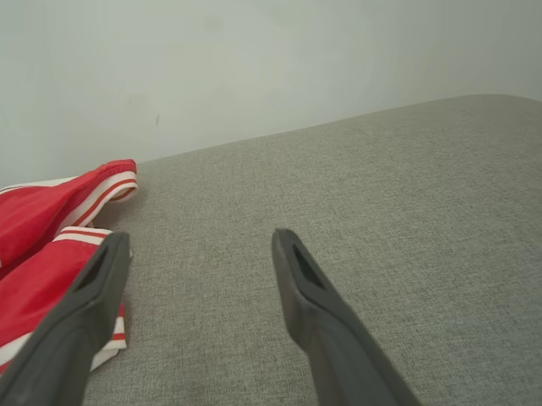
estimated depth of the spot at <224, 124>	545 mm
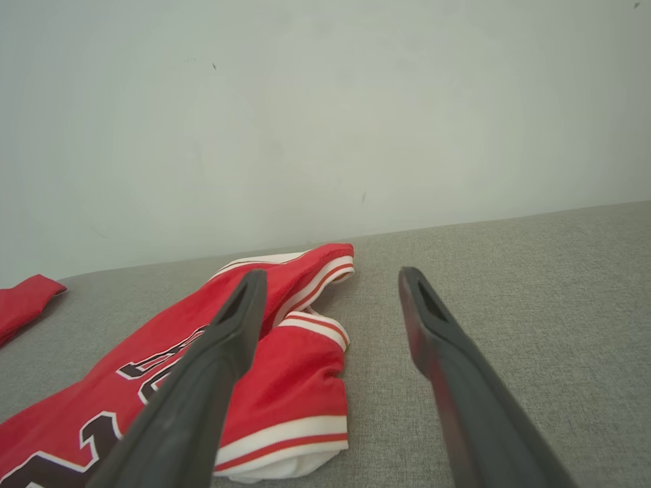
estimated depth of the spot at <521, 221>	359 mm
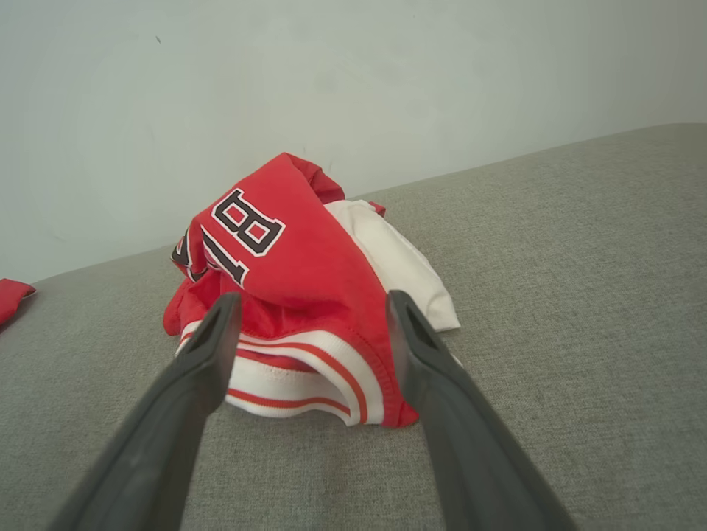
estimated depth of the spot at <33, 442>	226 mm
